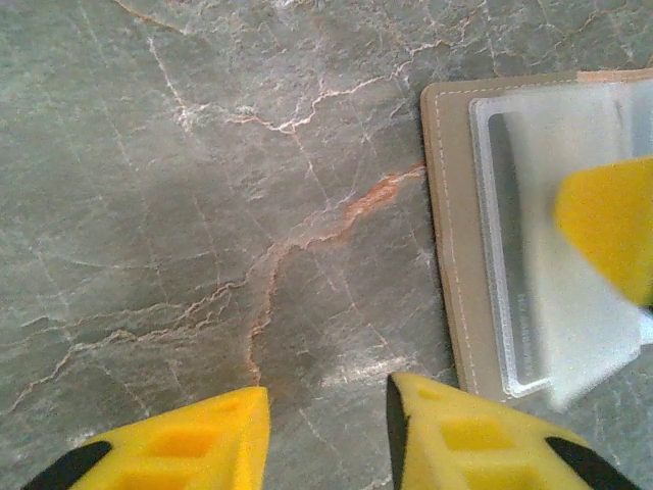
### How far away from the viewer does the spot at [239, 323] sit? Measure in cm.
about 10.7cm

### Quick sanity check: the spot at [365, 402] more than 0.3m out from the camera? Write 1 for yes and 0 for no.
0

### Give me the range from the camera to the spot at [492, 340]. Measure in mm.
about 134mm

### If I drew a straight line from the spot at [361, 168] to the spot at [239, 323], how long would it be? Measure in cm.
about 5.5cm

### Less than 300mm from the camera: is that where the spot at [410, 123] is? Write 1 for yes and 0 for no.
1

